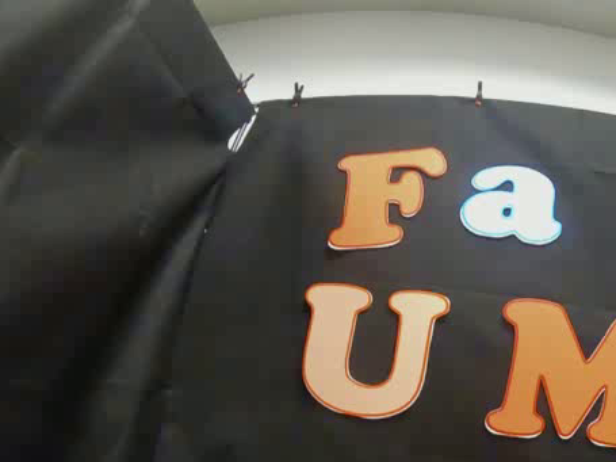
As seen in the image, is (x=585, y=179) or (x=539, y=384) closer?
(x=539, y=384)

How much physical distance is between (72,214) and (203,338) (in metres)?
0.429

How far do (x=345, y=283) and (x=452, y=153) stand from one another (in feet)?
1.507

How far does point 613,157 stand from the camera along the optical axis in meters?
0.933

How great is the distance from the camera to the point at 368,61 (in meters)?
1.453

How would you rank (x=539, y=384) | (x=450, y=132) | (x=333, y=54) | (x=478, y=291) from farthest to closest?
(x=333, y=54) > (x=450, y=132) > (x=478, y=291) > (x=539, y=384)

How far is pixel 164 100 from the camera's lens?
38.14 inches

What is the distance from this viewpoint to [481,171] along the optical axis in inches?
39.06

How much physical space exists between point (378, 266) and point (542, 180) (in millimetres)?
453

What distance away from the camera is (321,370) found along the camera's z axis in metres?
0.827

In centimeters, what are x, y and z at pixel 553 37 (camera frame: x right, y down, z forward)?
(84.3, -93.8, 138.2)

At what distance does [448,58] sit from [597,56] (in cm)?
56.9

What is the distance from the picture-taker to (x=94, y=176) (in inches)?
31.37

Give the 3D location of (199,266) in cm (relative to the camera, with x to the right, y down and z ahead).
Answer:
(-26.4, 8.6, 106.0)

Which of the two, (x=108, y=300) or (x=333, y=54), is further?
(x=333, y=54)

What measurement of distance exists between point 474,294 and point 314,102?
0.815 metres

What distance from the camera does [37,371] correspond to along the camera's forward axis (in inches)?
25.56

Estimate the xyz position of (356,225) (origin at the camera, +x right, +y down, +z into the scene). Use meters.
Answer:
(0.107, -0.015, 0.993)

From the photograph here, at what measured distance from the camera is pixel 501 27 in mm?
1459

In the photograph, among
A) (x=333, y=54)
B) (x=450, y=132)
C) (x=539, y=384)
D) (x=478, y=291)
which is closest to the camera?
(x=539, y=384)

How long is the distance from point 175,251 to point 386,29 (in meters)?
1.248

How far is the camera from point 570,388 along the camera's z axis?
66.1 centimetres
